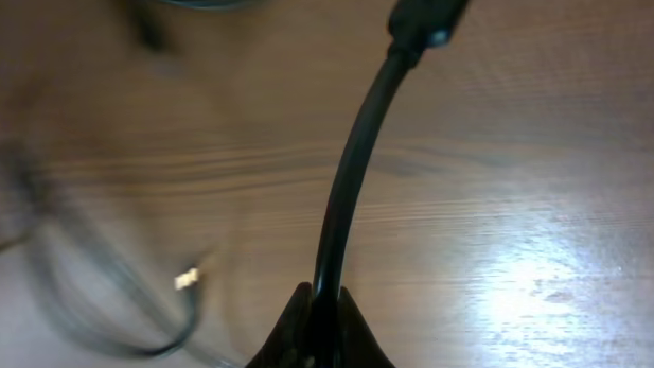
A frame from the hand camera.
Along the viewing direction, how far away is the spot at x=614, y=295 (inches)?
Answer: 7.8 inches.
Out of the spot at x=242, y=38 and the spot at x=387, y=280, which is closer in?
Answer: The spot at x=242, y=38.
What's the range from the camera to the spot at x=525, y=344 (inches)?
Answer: 8.6 inches.
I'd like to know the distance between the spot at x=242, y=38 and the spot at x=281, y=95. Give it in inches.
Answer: 1.5 inches.
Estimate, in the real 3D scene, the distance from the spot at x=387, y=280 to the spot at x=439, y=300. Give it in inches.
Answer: 1.4 inches.
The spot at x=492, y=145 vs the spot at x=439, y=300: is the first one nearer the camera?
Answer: Yes.
